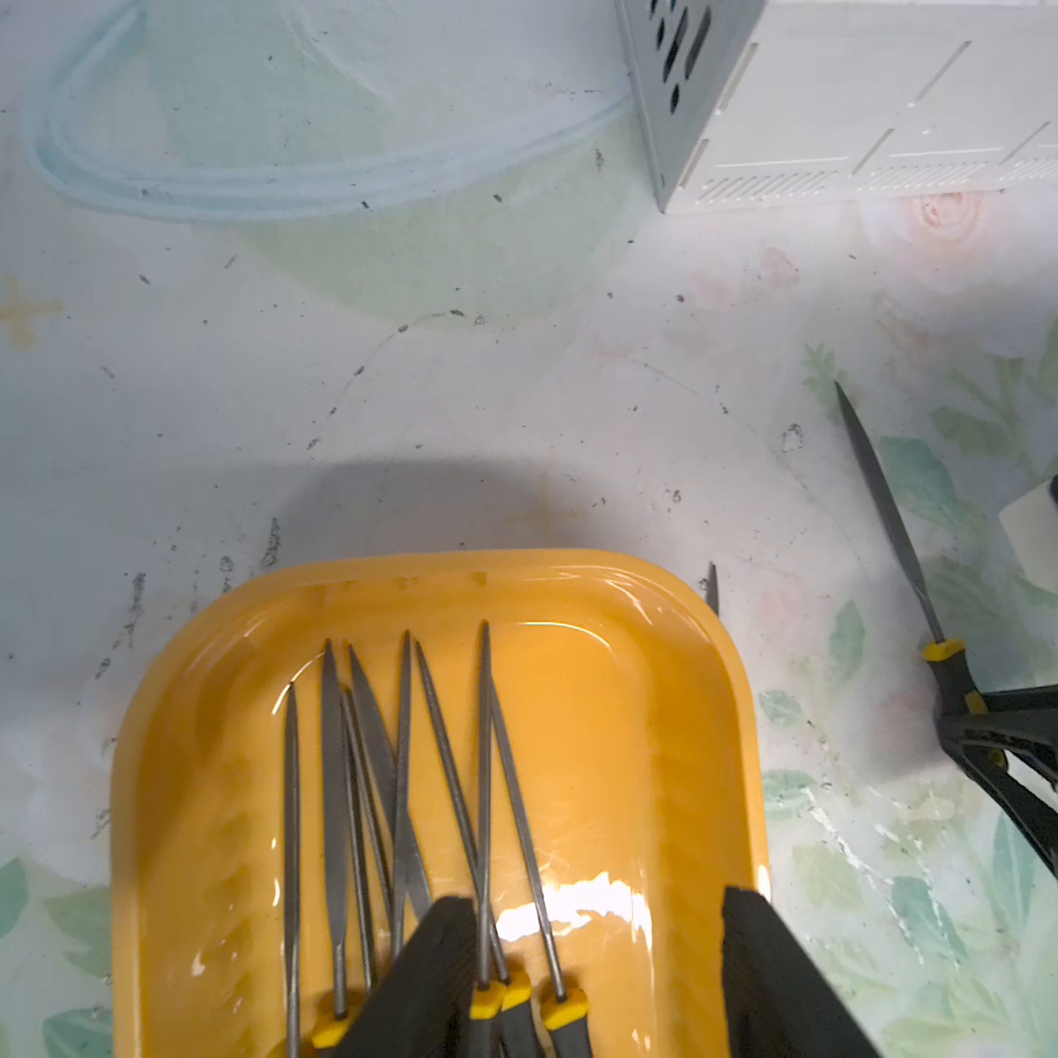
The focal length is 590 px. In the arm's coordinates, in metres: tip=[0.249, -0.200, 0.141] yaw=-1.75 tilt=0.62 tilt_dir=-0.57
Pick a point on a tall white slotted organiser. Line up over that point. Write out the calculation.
Tall white slotted organiser: pixel (795, 100)
Spot straight below the gripper: (507, 747)
Offset right in the picture ≈ 0.092 m
Offset up in the picture ≈ 0.212 m
Picture right, in the arm's axes = (cos(yaw), sin(yaw)) = (cos(-1.75), sin(-1.75)) = (-0.178, -0.984)
Picture up, in the arm's axes = (-sin(yaw), cos(yaw)) = (0.984, -0.178)
Move = offset right × picture right + offset up × picture up = 0.092 × (-0.178, -0.984) + 0.212 × (0.984, -0.178) = (0.192, -0.128) m
Target = tip + move = (0.249, -0.200) + (0.192, -0.128) = (0.441, -0.328) m
Distance to move = √(0.192² + (-0.128)²) = 0.231 m
Already lined up (within 0.02 m)? 0.231 ≥ 0.02, so no
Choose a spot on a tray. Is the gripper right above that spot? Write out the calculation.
Tray: pixel (625, 696)
Spot straight below the gripper: (507, 747)
Offset right in the picture ≈ 0.046 m
Offset up in the picture ≈ 0.015 m
Picture right, in the arm's axes = (cos(yaw), sin(yaw)) = (cos(-1.75), sin(-1.75)) = (-0.178, -0.984)
Picture up, in the arm's axes = (-sin(yaw), cos(yaw)) = (0.984, -0.178)
Move = offset right × picture right + offset up × picture up = 0.046 × (-0.178, -0.984) + 0.015 × (0.984, -0.178) = (0.007, -0.048) m
Target = tip + move = (0.249, -0.200) + (0.007, -0.048) = (0.256, -0.248) m
Distance to move = √(0.007² + (-0.048)²) = 0.049 m
Lined up (within 0.02 m)? 0.049 ≥ 0.02, so no
